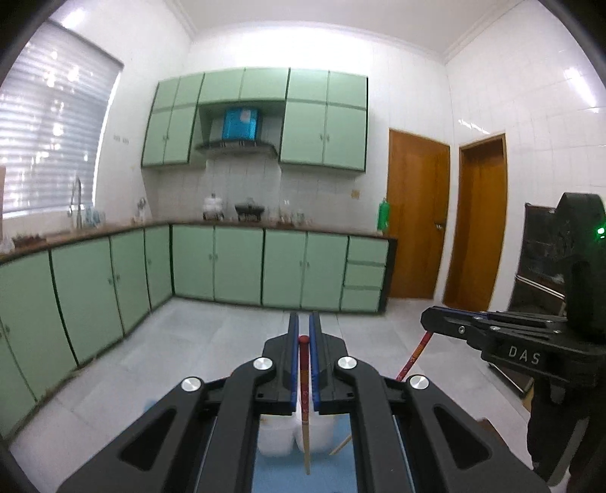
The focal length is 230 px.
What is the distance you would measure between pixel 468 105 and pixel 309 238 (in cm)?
265.1

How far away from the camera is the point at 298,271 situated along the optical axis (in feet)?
6.75

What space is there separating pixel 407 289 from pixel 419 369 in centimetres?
150.2

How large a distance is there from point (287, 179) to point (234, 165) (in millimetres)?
625

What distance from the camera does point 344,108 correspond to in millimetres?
1836

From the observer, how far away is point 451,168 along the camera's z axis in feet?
7.78

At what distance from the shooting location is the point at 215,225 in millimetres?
1972

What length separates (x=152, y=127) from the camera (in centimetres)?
183.6

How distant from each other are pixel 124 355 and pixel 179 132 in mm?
2070

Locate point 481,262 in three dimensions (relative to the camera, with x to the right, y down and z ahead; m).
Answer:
(1.980, 0.055, 2.016)

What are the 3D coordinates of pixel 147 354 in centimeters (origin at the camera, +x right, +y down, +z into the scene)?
(-102.0, 63.6, 118.3)

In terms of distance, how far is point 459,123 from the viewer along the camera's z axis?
213.5 cm

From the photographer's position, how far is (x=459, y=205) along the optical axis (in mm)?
2318

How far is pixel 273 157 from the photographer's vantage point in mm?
2308

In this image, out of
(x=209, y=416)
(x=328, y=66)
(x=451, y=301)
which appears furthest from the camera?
(x=451, y=301)

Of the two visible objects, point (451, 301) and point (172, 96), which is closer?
point (172, 96)

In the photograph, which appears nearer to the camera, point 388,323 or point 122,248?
point 122,248
